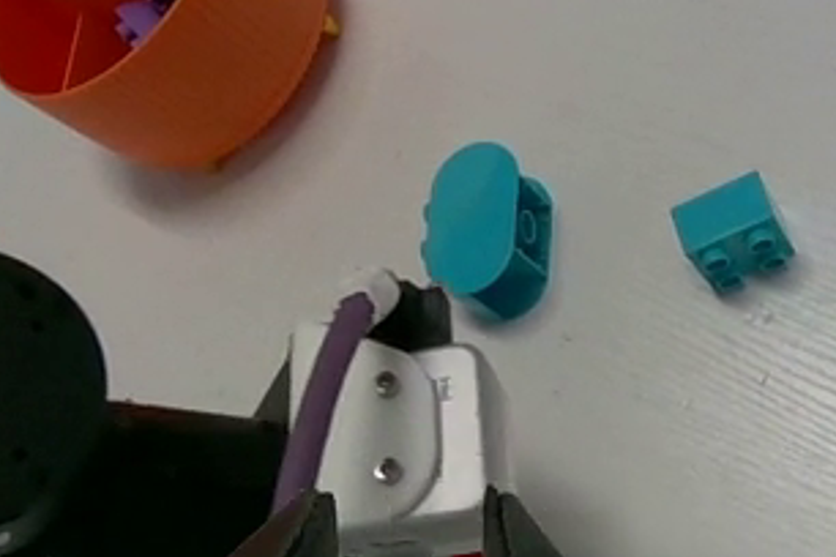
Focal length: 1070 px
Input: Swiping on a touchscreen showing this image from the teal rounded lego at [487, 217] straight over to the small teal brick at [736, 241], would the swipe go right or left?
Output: right
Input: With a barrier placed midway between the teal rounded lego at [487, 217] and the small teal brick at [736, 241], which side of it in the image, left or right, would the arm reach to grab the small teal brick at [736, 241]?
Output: right
